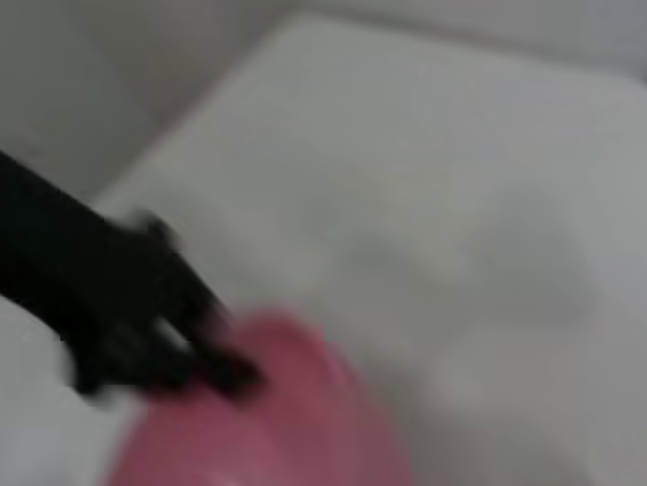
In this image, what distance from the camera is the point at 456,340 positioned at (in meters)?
0.394

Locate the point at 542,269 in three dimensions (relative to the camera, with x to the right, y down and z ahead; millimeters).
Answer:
(104, 12, 395)

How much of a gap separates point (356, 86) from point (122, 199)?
0.209 metres

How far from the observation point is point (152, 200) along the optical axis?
2.054 feet

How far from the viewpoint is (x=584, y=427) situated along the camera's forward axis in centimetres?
33.4

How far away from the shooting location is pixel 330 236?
492 millimetres

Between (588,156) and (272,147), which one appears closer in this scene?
(588,156)

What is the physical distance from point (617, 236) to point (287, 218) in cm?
21.1

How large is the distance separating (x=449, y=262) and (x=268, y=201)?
16.0cm

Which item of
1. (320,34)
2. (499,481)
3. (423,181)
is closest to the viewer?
(499,481)

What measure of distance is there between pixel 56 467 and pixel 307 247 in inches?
7.54

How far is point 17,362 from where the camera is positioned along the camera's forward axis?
577mm

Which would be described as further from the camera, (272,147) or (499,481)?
(272,147)

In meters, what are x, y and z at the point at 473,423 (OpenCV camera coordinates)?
(0.065, 0.078, 0.360)

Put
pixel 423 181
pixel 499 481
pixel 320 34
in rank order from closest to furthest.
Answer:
1. pixel 499 481
2. pixel 423 181
3. pixel 320 34

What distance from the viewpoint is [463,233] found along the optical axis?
436mm

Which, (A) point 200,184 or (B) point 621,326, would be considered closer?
(B) point 621,326

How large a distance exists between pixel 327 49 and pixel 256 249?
200 mm

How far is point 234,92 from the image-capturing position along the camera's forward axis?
2.208 ft

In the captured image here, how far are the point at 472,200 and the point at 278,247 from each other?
0.128 m

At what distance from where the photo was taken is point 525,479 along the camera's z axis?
332mm

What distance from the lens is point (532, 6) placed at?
498 mm

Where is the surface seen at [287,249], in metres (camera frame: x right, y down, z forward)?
(-0.022, 0.004, 0.504)
